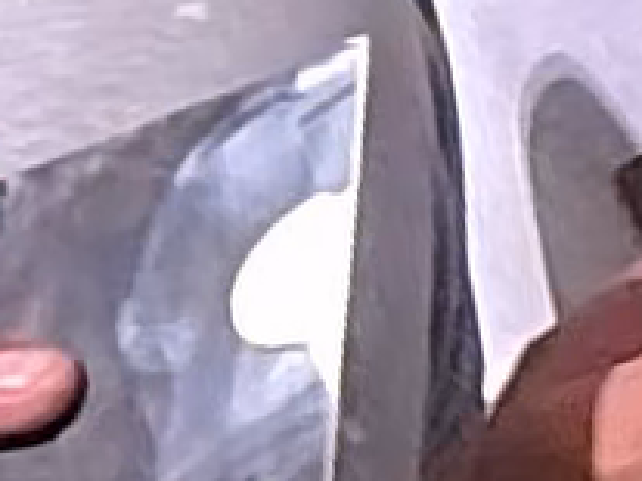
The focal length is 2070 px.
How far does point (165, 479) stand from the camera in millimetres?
374

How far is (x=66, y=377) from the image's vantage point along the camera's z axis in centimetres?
39.6

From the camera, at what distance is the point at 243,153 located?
389mm

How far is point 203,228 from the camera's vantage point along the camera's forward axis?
1.277ft

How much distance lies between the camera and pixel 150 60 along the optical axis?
469 mm

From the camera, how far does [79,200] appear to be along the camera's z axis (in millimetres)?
415

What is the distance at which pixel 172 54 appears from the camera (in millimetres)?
469

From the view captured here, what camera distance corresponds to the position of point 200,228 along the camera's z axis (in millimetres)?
390

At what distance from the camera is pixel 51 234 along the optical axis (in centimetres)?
41.8

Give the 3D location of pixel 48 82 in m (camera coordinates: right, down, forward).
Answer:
(-0.061, -0.036, 0.474)
